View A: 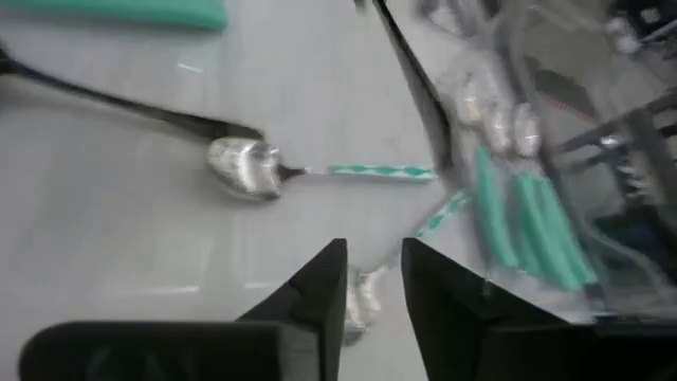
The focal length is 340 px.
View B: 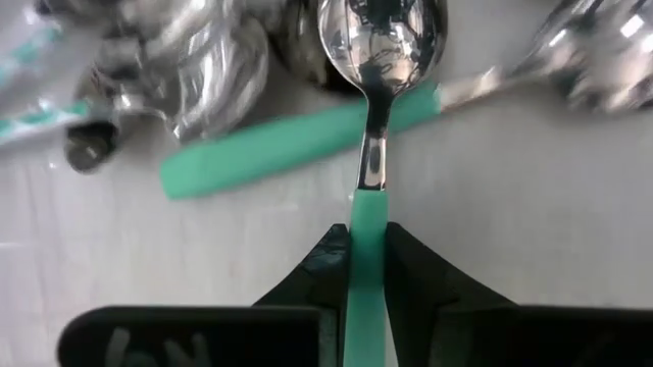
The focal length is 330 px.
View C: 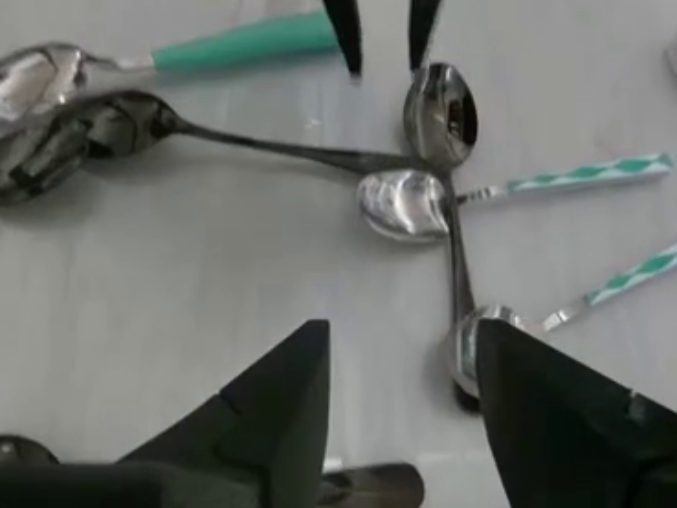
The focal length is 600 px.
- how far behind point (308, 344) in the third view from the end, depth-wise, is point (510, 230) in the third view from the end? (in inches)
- 9.8 inches
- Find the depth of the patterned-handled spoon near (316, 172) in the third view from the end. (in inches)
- 8.5 inches
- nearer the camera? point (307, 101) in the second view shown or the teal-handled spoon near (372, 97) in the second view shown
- the teal-handled spoon near (372, 97) in the second view shown
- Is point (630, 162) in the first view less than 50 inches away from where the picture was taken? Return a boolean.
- false
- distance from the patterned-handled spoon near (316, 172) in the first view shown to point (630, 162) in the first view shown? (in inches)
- 113.3 inches
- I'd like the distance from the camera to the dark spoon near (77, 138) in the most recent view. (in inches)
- 9.6 inches
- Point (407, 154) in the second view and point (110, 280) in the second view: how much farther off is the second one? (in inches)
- 1.4 inches
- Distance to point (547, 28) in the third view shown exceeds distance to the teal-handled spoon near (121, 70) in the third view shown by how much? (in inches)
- 2.8 inches
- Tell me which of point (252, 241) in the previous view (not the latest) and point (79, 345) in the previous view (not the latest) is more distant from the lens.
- point (252, 241) in the previous view (not the latest)
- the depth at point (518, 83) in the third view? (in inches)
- 12.9 inches
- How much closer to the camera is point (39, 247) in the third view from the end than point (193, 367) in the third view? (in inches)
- 3.5 inches
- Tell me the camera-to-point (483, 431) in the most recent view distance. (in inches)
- 9.0 inches
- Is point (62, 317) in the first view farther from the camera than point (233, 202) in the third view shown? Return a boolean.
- false
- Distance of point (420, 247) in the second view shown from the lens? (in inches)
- 3.4 inches
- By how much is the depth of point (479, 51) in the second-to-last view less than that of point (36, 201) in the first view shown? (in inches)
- 1.2 inches
